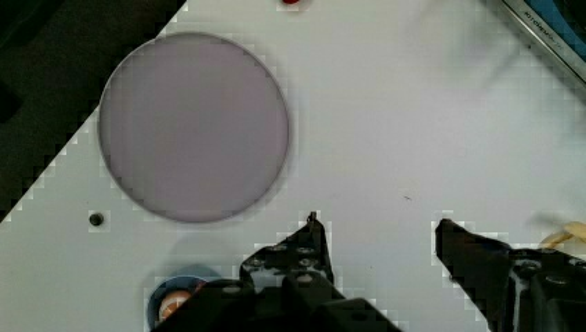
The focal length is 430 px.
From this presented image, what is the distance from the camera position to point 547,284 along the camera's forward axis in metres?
0.110

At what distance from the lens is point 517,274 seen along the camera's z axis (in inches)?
4.72

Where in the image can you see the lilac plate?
[194,127]

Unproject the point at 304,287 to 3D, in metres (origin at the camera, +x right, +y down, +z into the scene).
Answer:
(0.001, 0.031, 0.106)

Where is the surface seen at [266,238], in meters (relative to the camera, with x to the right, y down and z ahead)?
(-0.042, 0.096, 0.537)

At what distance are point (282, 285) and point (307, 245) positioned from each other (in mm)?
29

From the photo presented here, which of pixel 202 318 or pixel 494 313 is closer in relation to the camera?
pixel 202 318

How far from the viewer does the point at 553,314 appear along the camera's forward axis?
9.4cm

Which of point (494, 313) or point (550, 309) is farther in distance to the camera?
point (494, 313)

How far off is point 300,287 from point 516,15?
0.539m

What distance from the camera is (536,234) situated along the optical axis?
0.537 metres

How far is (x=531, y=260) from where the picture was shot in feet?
0.416

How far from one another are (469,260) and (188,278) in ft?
1.458

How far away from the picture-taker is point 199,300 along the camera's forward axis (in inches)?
3.92

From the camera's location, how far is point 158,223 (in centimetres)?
53.5

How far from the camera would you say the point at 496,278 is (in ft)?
0.438

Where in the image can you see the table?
(387,130)

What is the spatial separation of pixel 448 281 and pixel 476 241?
0.426 metres
